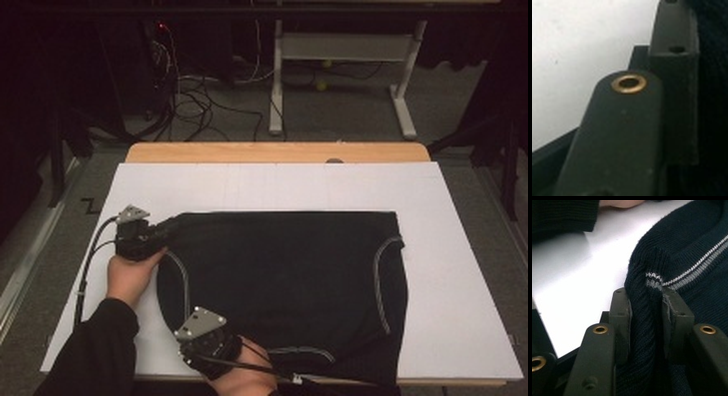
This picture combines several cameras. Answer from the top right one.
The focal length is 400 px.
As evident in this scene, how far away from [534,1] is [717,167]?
0.09m

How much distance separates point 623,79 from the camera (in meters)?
0.08

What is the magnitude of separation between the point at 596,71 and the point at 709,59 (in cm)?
4.7

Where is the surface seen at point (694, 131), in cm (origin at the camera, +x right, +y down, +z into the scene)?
(1.4, 0.7, 8.8)

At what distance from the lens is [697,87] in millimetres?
86

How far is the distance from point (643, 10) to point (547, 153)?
0.268ft

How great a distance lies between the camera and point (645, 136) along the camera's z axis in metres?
0.06

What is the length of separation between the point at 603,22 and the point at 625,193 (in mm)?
94

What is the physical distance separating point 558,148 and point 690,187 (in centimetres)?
3.7

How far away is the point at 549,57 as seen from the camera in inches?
5.18

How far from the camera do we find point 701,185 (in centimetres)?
9.8

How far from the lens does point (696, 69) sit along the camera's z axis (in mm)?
84

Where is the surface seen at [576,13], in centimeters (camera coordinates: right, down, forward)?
(-1.8, -3.0, 14.1)

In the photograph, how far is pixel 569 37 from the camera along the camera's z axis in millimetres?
136

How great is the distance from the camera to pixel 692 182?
9.8 centimetres

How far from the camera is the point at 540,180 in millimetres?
72

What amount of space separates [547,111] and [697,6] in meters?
0.05

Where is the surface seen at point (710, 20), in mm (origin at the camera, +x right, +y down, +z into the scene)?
(21, -20, 97)
